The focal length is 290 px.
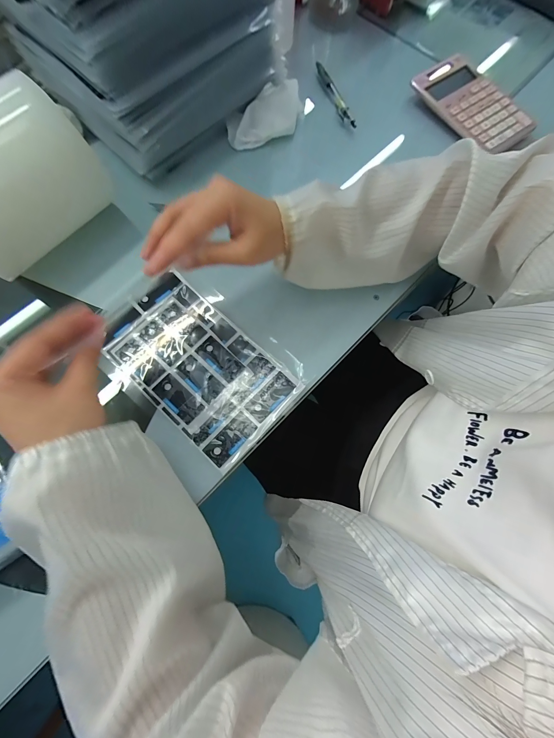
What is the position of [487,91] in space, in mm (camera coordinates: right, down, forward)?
(316, -417, 440)

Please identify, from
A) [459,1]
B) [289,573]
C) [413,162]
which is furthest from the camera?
[459,1]

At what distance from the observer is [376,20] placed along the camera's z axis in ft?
1.686

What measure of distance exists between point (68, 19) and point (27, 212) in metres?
0.177

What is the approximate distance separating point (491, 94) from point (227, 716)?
766 mm

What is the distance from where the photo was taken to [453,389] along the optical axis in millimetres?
276

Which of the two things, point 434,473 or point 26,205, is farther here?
point 26,205

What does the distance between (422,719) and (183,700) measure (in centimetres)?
14.9

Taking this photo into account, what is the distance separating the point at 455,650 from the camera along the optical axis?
14.2 centimetres

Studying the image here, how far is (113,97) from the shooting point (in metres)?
0.317

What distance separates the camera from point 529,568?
0.513 ft

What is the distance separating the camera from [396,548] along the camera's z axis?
0.213m

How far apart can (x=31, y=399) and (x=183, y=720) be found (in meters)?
0.230

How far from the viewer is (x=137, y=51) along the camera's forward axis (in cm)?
30.9

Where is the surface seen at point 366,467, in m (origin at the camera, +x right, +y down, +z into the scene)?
(0.122, 0.135, 0.389)

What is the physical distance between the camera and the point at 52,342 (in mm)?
210

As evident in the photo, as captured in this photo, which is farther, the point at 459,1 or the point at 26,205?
the point at 459,1

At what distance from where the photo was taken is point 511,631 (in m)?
0.139

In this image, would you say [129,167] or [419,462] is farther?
[129,167]

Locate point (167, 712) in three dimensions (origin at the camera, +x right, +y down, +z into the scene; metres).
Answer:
(-0.071, 0.221, 0.180)

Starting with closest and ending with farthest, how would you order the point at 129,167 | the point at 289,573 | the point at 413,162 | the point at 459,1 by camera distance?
the point at 413,162, the point at 129,167, the point at 289,573, the point at 459,1

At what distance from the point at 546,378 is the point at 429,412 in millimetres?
115

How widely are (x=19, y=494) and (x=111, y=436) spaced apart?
58 millimetres
